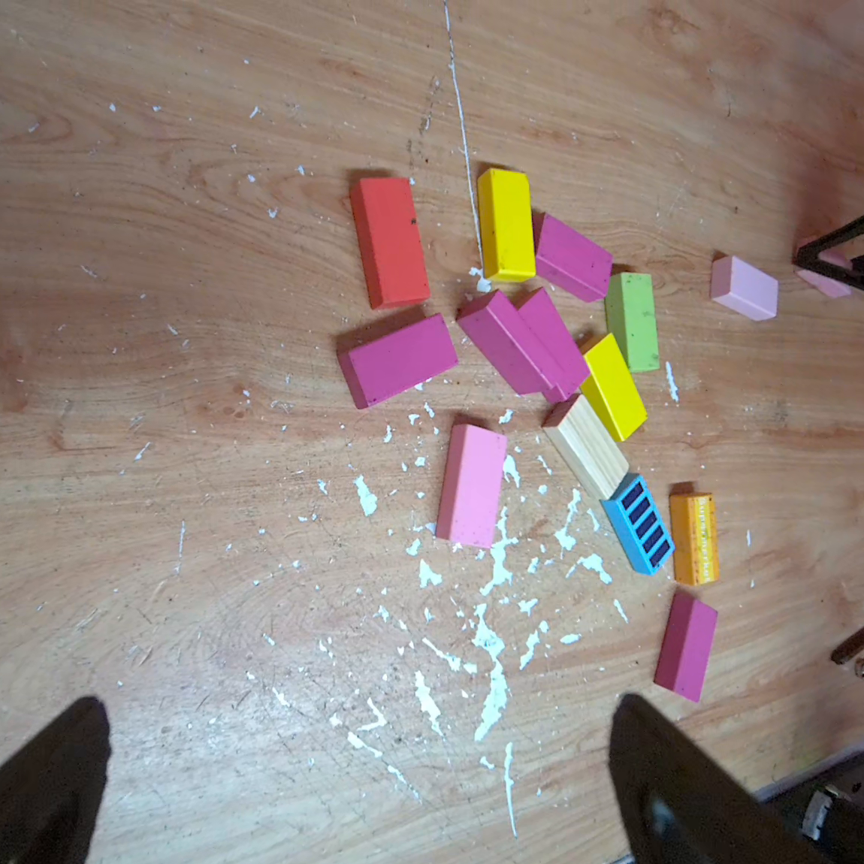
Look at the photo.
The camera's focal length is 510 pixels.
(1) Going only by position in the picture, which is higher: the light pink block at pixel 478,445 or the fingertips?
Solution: In the picture, the light pink block at pixel 478,445 appears higher than the fingertips.
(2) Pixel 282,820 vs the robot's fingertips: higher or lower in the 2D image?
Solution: Pixel 282,820 is lower in the 2D image.
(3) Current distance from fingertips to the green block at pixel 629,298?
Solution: The fingertips are 12.7 inches from the green block at pixel 629,298.
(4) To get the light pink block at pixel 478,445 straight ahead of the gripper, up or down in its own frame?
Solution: In the tool frame, pointing straight at the light pink block at pixel 478,445 requires the gripper to move down.
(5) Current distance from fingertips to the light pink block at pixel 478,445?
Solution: The fingertips are 7.7 inches from the light pink block at pixel 478,445.
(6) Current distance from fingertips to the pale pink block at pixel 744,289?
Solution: The fingertips are 17.2 inches from the pale pink block at pixel 744,289.
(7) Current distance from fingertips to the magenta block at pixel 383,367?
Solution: The fingertips are 7.0 inches from the magenta block at pixel 383,367.
